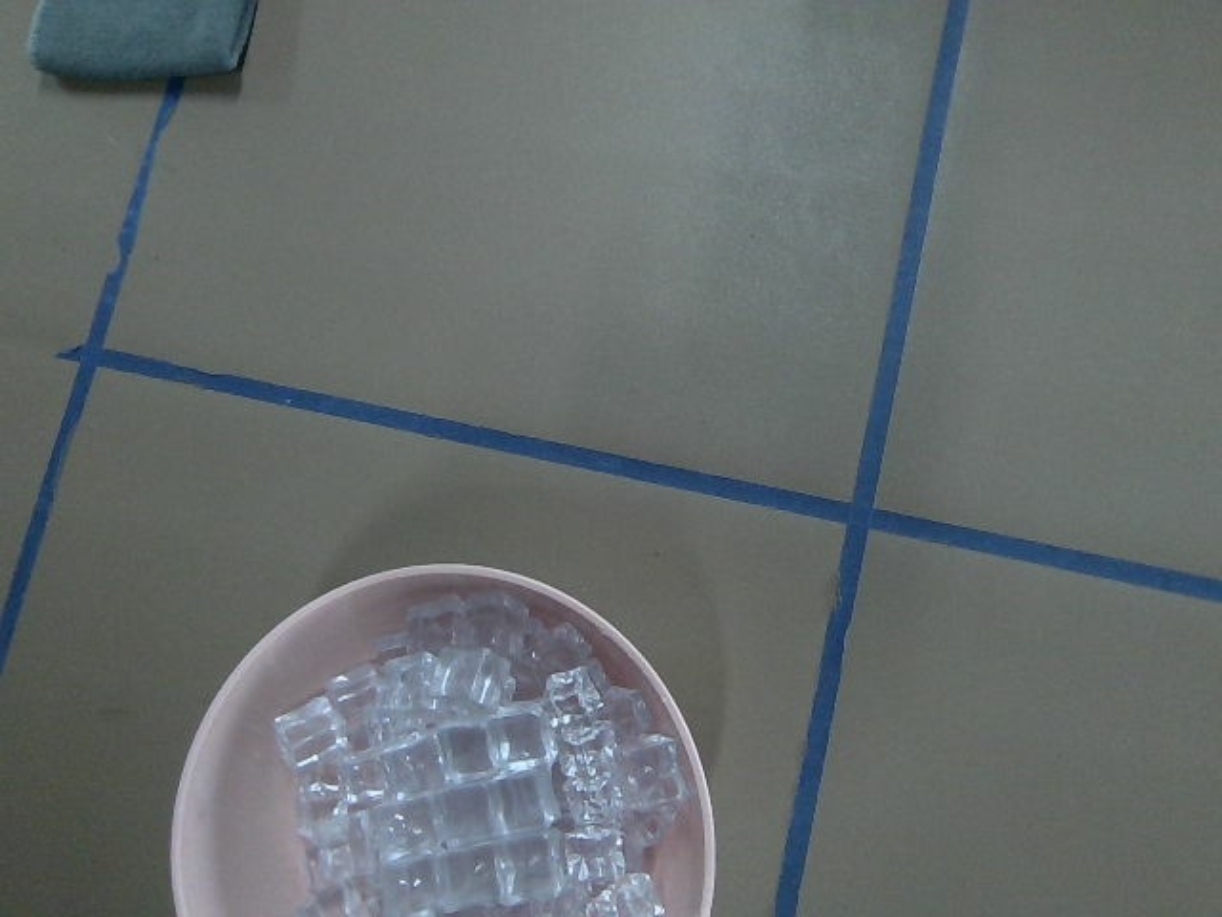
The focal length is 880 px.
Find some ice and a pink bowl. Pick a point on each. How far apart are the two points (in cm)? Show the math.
Ice: at (308, 730), depth ≈ 37.5 cm
Pink bowl: at (235, 849), depth ≈ 35.6 cm
Difference across the image ≈ 4.8 cm
Depth difference = 37.5 − 35.6 = 1.9 cm
Total distance = √(difference across the image² + depth difference²) = √(4.8² + 1.9²) = 5.2 cm
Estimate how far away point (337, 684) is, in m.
0.384
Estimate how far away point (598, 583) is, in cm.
42.4
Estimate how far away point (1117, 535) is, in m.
0.405
